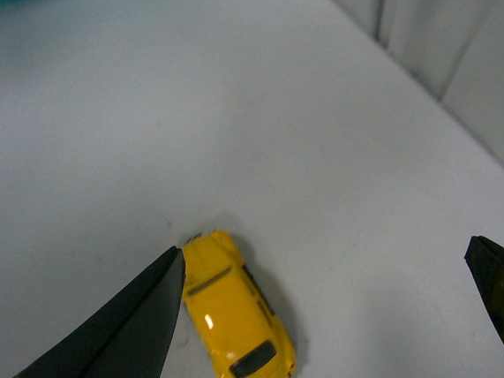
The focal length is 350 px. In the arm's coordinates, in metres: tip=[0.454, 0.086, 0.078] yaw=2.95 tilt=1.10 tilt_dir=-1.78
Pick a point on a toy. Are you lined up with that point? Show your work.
Toy: pixel (234, 308)
Spot straight below the gripper: (286, 324)
Error right in the image ≈ -0.029 m
Error up in the image ≈ 0.004 m
Image right, in the arm's axes = (cos(yaw), sin(yaw)) = (cos(2.95), sin(2.95)) = (-0.982, 0.190)
Image up, in the arm's axes = (-sin(yaw), cos(yaw)) = (-0.190, -0.982)
Move = error right × image right + error up × image up = -0.029 × (-0.982, 0.190) + 0.004 × (-0.190, -0.982) = (0.028, -0.009) m
Goal = tip + move = (0.454, 0.086) + (0.028, -0.009) = (0.482, 0.077) m
Length of the move = √(0.028² + (-0.009)²) = 0.029 m
Lined up (within 0.02 m)? 0.029 ≥ 0.02, so no
